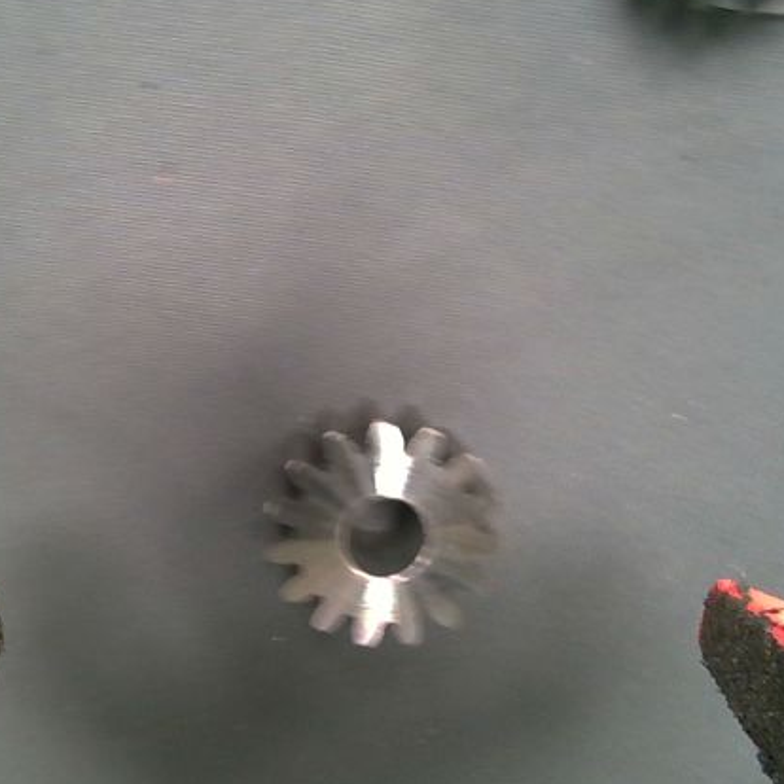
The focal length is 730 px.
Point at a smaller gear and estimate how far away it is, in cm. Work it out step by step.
Position in the image: (385, 514)
Endpoints: (332, 629), (426, 426)
Apparent span = √((426 − 332)² + (629 − 426)²) = 224 px
Actual span ≈ 4.0 cm
Distance from the camera = focal length × actual span / apparent span = 730 × 4.0 / 224 = 13.0 cm
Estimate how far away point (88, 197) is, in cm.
13.7
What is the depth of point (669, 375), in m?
0.142
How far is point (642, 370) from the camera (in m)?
0.142
